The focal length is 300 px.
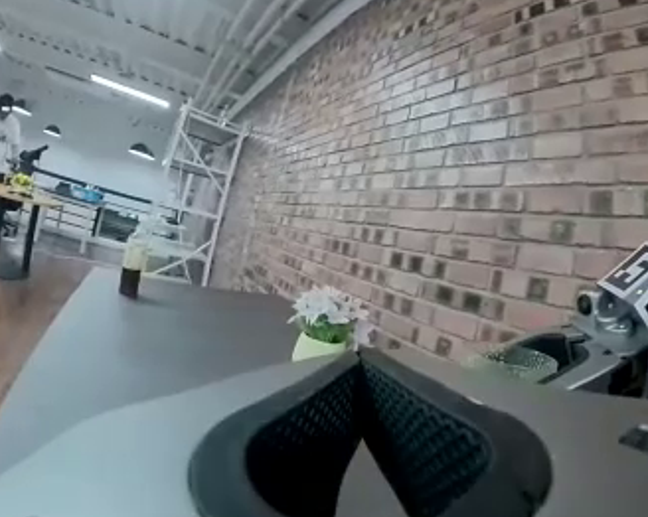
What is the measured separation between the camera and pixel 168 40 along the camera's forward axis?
119.51 inches

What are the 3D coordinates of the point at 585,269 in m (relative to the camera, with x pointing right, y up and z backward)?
(0.476, -0.042, -0.434)

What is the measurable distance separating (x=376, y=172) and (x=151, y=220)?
9.143ft

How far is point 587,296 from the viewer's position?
0.197m

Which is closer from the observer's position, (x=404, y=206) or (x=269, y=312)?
(x=404, y=206)

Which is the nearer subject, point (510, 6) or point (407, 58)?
point (510, 6)

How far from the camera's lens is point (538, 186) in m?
0.521

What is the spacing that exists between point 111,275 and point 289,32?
2.507 meters

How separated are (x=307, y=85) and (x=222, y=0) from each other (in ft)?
4.384

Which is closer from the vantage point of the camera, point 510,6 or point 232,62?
point 510,6

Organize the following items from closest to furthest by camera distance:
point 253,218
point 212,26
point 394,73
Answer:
point 394,73
point 253,218
point 212,26

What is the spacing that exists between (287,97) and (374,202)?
4.865 feet

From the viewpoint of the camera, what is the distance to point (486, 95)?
0.634 metres

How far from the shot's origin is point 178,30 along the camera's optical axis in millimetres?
2842

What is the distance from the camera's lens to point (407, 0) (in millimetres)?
960

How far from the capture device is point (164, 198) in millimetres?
2685

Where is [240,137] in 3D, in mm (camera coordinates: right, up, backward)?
(-876, 1196, -2818)

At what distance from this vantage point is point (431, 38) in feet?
2.699

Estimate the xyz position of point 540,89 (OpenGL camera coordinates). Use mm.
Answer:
(501, 377, -506)

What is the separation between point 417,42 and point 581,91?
691mm

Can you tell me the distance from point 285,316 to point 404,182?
64.3cm

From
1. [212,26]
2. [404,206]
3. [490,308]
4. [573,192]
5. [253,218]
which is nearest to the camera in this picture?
[573,192]

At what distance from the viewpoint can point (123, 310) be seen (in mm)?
767
